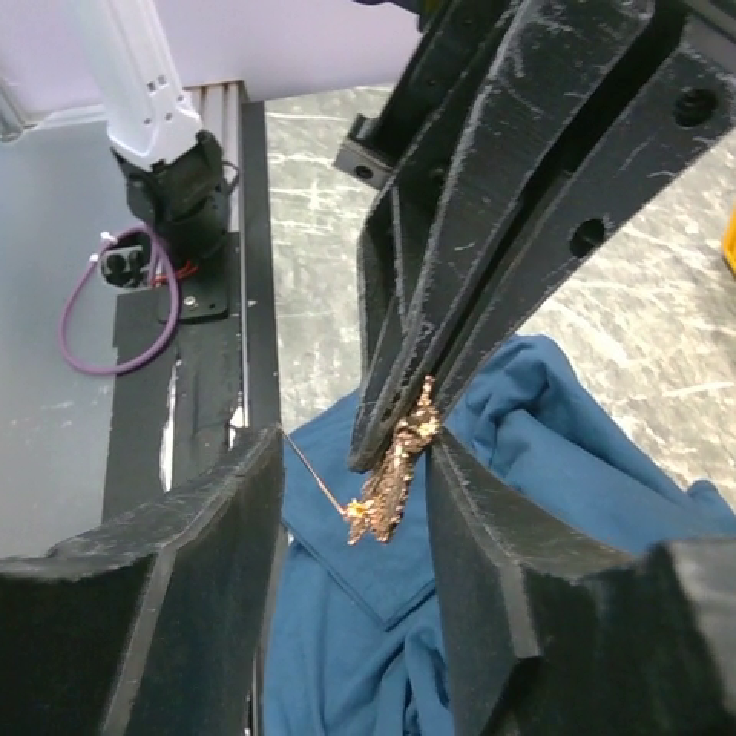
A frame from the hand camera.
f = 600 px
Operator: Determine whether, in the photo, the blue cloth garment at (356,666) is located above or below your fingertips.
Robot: below
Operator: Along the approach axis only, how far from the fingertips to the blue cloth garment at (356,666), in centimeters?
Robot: about 2.3 cm
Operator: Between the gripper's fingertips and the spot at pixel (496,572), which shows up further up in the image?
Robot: the gripper's fingertips
